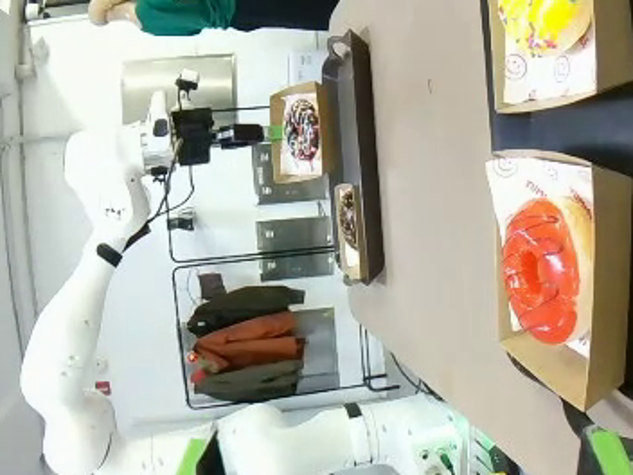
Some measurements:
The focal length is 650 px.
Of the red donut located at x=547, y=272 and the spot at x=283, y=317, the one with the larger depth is the spot at x=283, y=317.
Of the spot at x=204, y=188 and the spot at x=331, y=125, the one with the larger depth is the spot at x=204, y=188.
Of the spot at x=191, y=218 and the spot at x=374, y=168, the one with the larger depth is the spot at x=191, y=218.
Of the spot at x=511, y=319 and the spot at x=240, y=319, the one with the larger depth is the spot at x=240, y=319.
